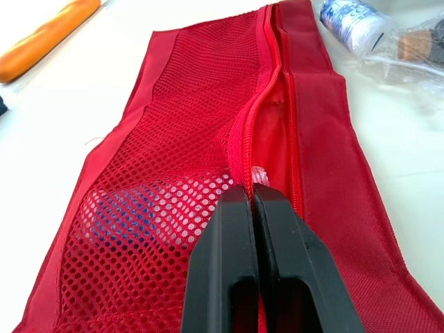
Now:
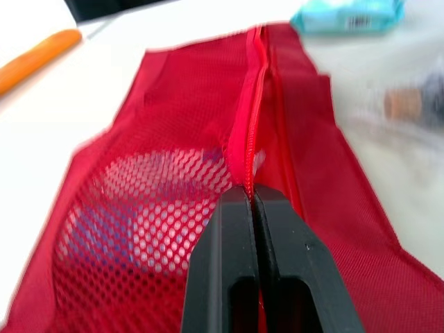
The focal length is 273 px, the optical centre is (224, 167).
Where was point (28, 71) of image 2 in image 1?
[57, 37]
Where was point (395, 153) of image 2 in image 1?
[404, 88]
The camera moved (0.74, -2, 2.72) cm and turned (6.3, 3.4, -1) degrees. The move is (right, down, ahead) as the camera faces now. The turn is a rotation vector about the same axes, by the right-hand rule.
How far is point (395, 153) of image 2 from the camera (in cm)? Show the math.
Match in image 1: (404, 88)
Lens distortion: small
Corrected for the turn = (404, 88) rotated by (-6.3, -3.4, 1) degrees = (379, 125)
Shift in y = 125 - 153 = -28 px
Pixels from centre = 125 - 167 = -42 px
Depth = (focal length * move down - pixels from centre * move ahead) / shift = (273 * (-2) - (-42) * 2.72) / (-28) = (-546 - (-114.24)) / (-28) = -431.76 / (-28) = 15.4 cm
